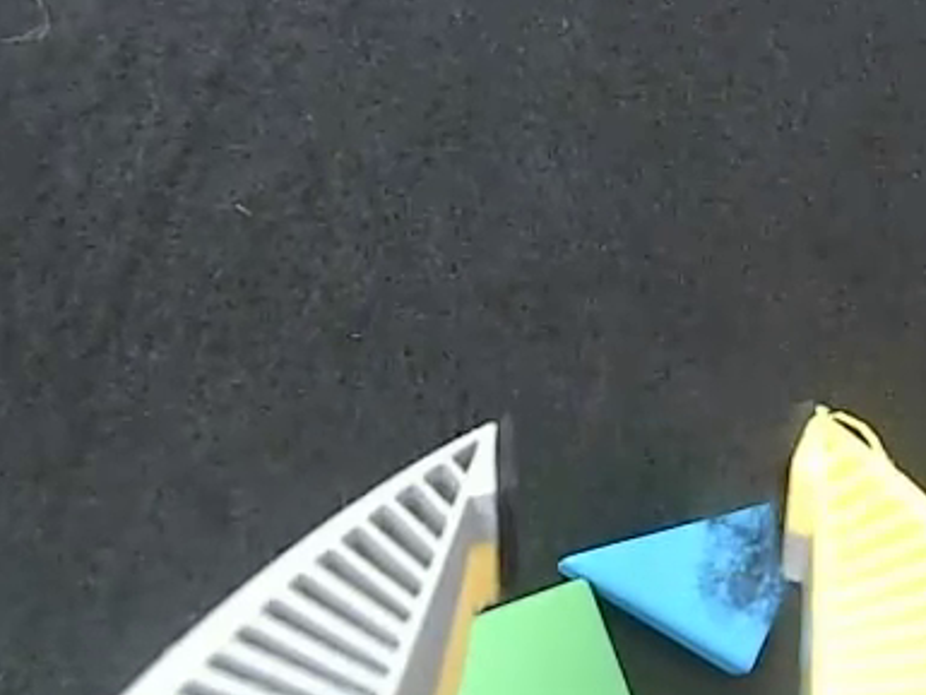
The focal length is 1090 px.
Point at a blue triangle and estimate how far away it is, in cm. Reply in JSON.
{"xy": [701, 580], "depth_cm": 17.7}
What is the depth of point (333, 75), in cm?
21.0
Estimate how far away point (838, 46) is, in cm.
23.2
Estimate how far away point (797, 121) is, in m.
0.223
